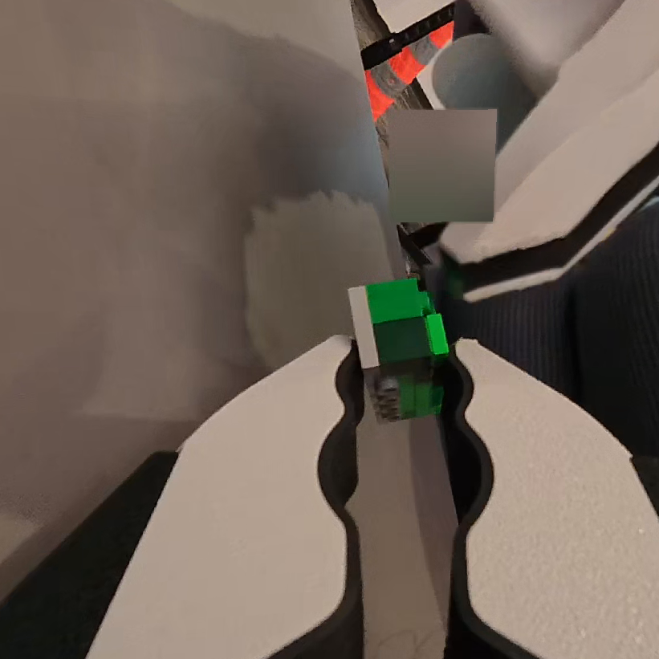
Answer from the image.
<question>Estimate, in the real 3D scene, the distance from the point at (64, 275) to the point at (18, 522).
[a] 72 millimeters
[b] 51 millimeters</question>
<answer>[b] 51 millimeters</answer>
<question>Estimate, in the real 3D scene, the distance from the point at (20, 58) to the point at (517, 420).
[a] 242 millimeters
[b] 854 millimeters
[c] 455 millimeters
[d] 129 millimeters</question>
<answer>[d] 129 millimeters</answer>
<question>Estimate, in the real 3D scene, the distance from the point at (346, 647) to the point at (45, 138).
[a] 26 millimeters
[b] 57 millimeters
[c] 12 millimeters
[d] 125 millimeters</question>
<answer>[d] 125 millimeters</answer>
<question>Find the depth of the point at (517, 420).
[a] 181 millimeters
[b] 616 millimeters
[c] 98 millimeters
[d] 334 millimeters</question>
<answer>[c] 98 millimeters</answer>
<question>Is the point at (64, 275) out past 300 millimeters from the camera?
[a] No
[b] Yes</question>
<answer>[a] No</answer>
<question>How far away does the point at (20, 58) sit from the point where this was shot?
[a] 309 millimeters
[b] 152 millimeters</question>
<answer>[b] 152 millimeters</answer>
<question>how far away is the point at (45, 138) from the camera in this shot
[a] 149 millimeters
[b] 105 millimeters</question>
<answer>[a] 149 millimeters</answer>
<question>ok so the point at (79, 230) and the point at (18, 522), which one is further away from the camera in this shot
[a] the point at (18, 522)
[b] the point at (79, 230)</question>
<answer>[b] the point at (79, 230)</answer>
